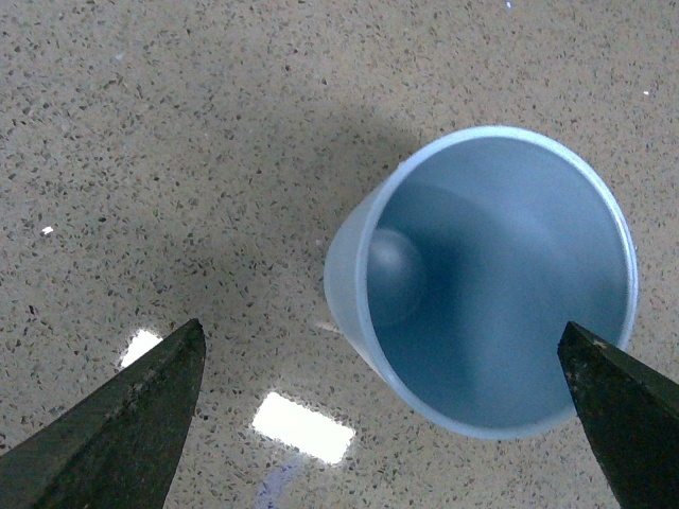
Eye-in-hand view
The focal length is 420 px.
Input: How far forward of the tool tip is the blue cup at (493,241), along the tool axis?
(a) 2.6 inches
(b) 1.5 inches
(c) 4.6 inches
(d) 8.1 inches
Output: a
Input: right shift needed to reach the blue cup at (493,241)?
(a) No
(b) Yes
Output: b
